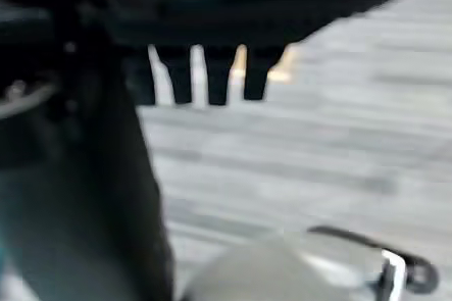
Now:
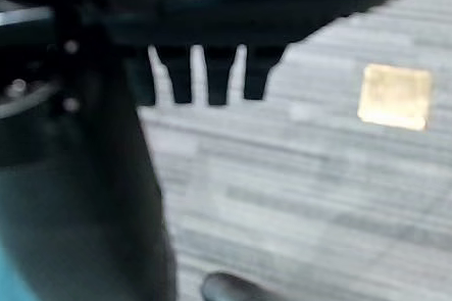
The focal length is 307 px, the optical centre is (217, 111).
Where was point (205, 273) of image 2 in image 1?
hidden
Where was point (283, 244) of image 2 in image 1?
[170, 196]
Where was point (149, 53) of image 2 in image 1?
on the gripper
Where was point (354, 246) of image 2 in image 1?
[228, 193]
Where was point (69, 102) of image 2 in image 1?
on the gripper
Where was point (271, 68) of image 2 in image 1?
on the gripper
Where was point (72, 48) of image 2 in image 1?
on the gripper
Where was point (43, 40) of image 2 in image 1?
on the gripper
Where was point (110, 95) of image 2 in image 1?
on the gripper
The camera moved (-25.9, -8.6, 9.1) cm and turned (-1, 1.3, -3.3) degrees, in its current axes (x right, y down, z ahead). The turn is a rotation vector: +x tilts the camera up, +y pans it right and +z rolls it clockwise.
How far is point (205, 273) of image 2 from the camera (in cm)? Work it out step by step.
Match in image 1: hidden, so can't triangulate
Estimated depth ≈ 61.3 cm
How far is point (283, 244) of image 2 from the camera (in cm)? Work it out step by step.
Match in image 1: (170, 196)
Lens distortion: small
Without the rotation = (170, 196) rotated by (1, -1.3, 3.3) degrees = (158, 188)
Shift in x = 158 - 283 = -125 px
Pixels from centre = 158 - 217 = -59 px
Depth = (focal length × move right - pixels from centre × move ahead) / shift = (307 × (-25.9) - (-59) × 9.1) / (-125) = (-7951.3 - (-536.9)) / (-125) = -7414.4 / (-125) = 59.3 cm
